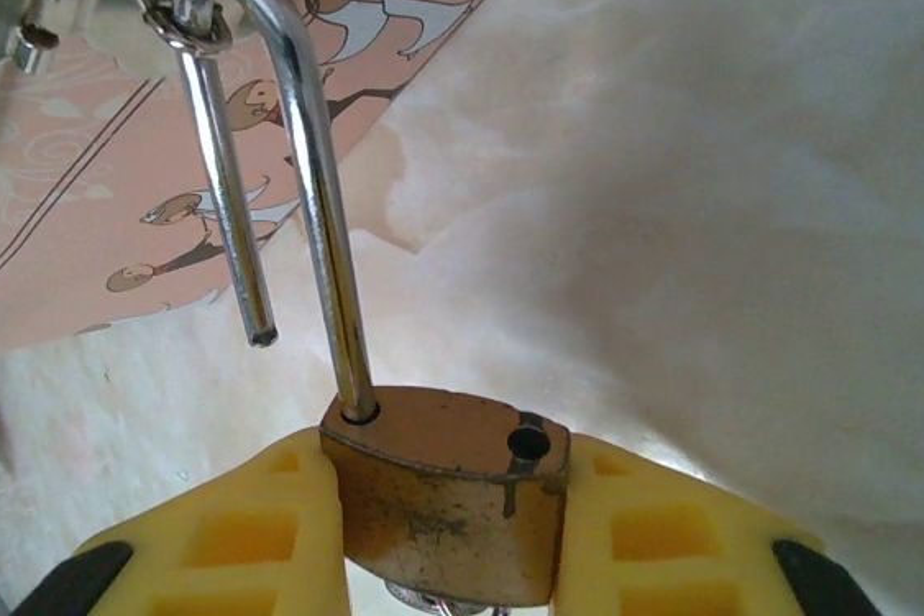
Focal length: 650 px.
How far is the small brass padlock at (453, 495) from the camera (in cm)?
8.0
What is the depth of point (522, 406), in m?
0.118
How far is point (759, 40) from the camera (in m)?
0.085
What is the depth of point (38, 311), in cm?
14.1
